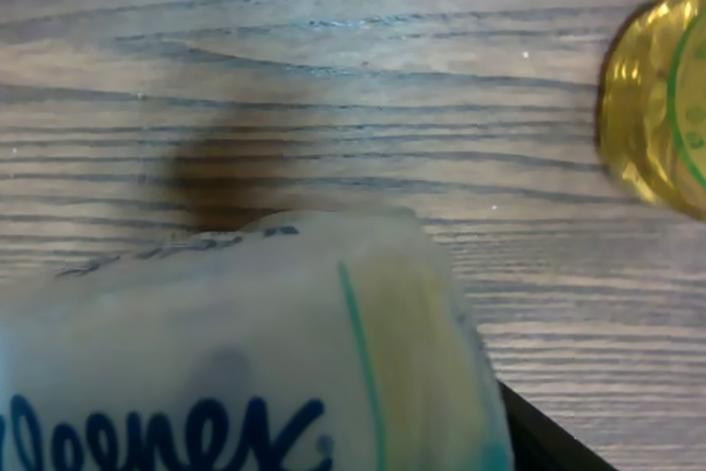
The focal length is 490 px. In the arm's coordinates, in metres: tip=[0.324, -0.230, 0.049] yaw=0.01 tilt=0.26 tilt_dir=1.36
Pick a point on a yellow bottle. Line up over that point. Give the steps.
Yellow bottle: pixel (685, 70)
Where the gripper would land: (270, 300)
Offset right in the image ≈ 0.096 m
Offset up in the image ≈ 0.066 m
Image right, in the arm's axes = (cos(yaw), sin(yaw)) = (cos(0.01), sin(0.01)) = (1.000, 0.010)
Image up, in the arm's axes = (-sin(yaw), cos(yaw)) = (-0.010, 1.000)
Move = offset right * image right + offset up * image up = 0.096 * (1.000, 0.010) + 0.066 * (-0.010, 1.000) = (0.095, 0.067) m
New position = tip + move = (0.324, -0.230) + (0.095, 0.067) = (0.419, -0.163) m
Distance to move = sqrt(0.095^2 + 0.067^2) = 0.116 m
Already lined up (within 0.02 m)? 0.116 >= 0.02, so no
